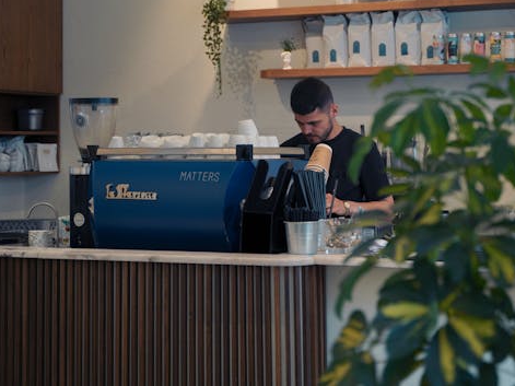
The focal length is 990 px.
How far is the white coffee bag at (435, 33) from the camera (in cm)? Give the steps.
Edge pixels: (433, 9), (433, 64)
Actual size ≈ 30.0 cm
Size in the image = 64 − 9 = 55 px
Distance from the camera = focal length × actual size ÷ size in the image = 990 × 30.0 ÷ 55 = 540.0 cm
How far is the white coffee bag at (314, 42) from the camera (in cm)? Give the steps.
Edge pixels: (313, 17), (314, 67)
Actual size ≈ 28.9 cm
Size in the image = √((314 − 313)² + (67 − 17)²) = 50 px
Distance from the camera = focal length × actual size ÷ size in the image = 990 × 28.9 ÷ 50 = 572.2 cm
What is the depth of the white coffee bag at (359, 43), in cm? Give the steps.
Edge pixels: (358, 13), (360, 66)
Actual size ≈ 30.0 cm
Size in the image = √((360 − 358)² + (66 − 13)²) = 53 px
Distance from the camera = focal length × actual size ÷ size in the image = 990 × 30.0 ÷ 53 = 560.4 cm
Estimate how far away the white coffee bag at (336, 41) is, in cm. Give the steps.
Edge pixels: (334, 15), (335, 66)
Actual size ≈ 28.9 cm
Size in the image = √((335 − 334)² + (66 − 15)²) = 51 px
Distance from the camera = focal length × actual size ÷ size in the image = 990 × 28.9 ÷ 51 = 561.0 cm
